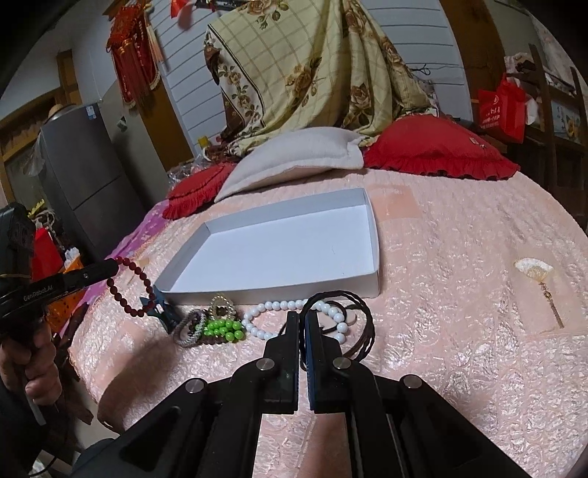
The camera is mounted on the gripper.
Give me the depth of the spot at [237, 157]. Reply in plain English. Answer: About 1000 mm.
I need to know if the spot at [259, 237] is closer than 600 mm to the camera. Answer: yes
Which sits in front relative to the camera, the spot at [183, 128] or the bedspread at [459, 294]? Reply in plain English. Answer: Should be the bedspread at [459, 294].
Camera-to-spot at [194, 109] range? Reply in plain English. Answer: I'd say 1129 mm.
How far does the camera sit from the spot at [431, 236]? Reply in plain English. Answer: It's 254 mm away.
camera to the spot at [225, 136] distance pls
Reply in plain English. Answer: 1097 mm or so.
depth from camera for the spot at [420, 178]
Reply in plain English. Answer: Looks like 395 mm.
